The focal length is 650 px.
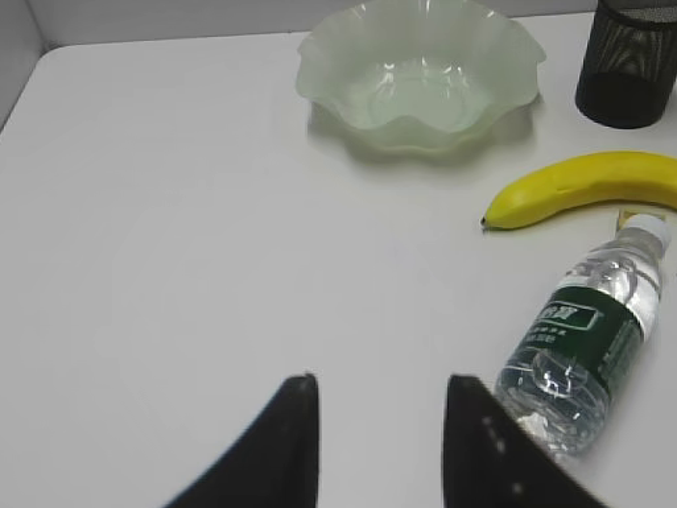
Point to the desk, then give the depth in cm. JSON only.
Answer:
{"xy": [143, 247], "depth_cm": 50.3}

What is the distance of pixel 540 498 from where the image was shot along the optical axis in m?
0.08

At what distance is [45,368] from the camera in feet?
1.42

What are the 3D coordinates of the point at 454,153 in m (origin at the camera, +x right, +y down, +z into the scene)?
(0.100, -0.087, 0.556)

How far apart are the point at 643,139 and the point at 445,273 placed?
23.5 centimetres

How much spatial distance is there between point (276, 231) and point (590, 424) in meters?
0.27

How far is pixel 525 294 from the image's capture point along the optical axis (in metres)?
0.45

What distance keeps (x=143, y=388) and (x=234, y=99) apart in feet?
1.04

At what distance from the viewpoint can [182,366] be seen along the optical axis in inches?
16.80

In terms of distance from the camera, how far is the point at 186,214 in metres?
0.53

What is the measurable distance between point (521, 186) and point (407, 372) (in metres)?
0.17

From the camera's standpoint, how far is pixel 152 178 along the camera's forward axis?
0.56 meters

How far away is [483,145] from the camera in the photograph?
0.56 metres

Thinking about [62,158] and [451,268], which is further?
[62,158]

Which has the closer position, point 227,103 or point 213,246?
point 213,246

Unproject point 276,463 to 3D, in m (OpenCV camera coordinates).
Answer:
(-0.008, 0.028, 0.087)

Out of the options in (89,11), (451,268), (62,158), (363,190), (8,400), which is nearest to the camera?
(8,400)

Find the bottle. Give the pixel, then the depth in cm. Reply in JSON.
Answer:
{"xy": [589, 338], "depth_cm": 35.7}

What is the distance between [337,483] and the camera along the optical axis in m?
0.37
